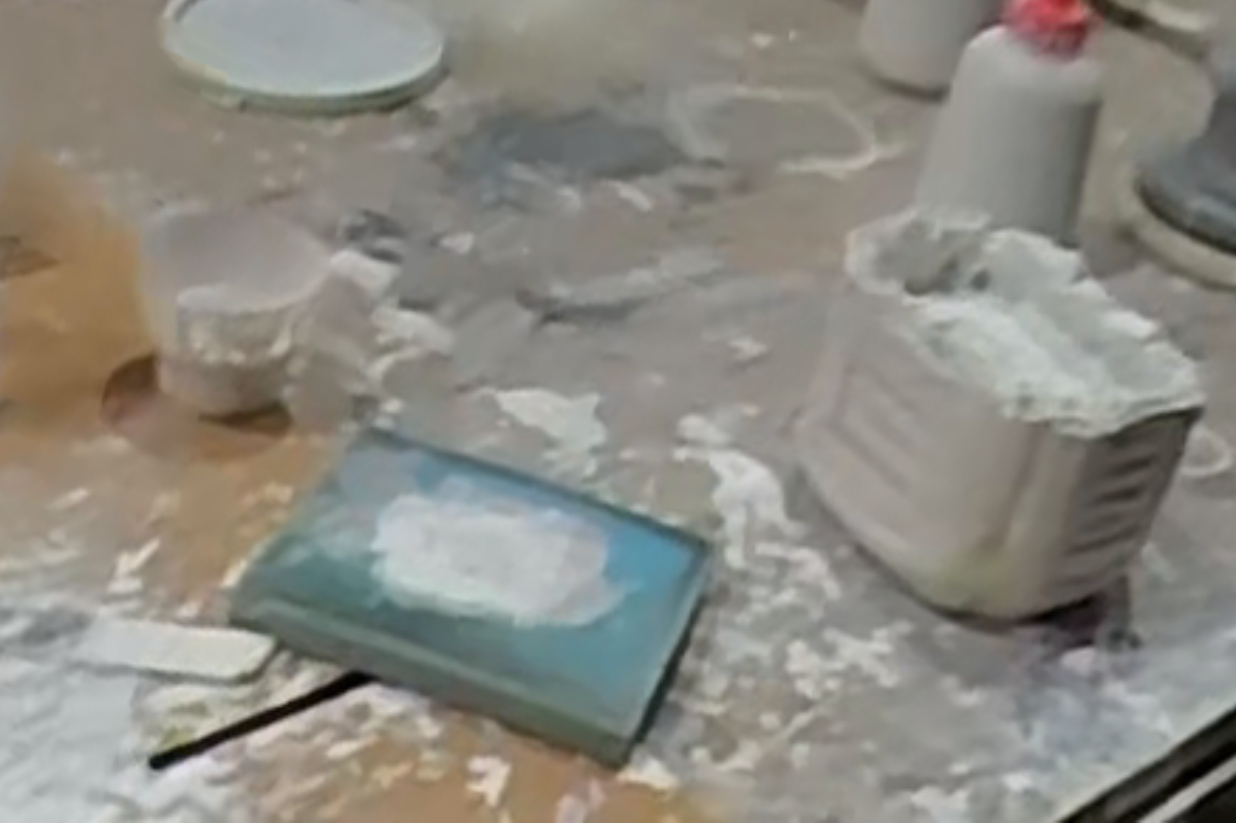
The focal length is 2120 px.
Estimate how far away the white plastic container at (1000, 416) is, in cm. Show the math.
Endpoints: (814, 372), (1175, 475)
True size ≈ 11.9 cm
Apparent size = √((1175 − 814)² + (475 − 372)²) = 375 px
Distance from the camera = focal length × true size ÷ apparent size = 2120 × 11.9 ÷ 375 = 67.3 cm
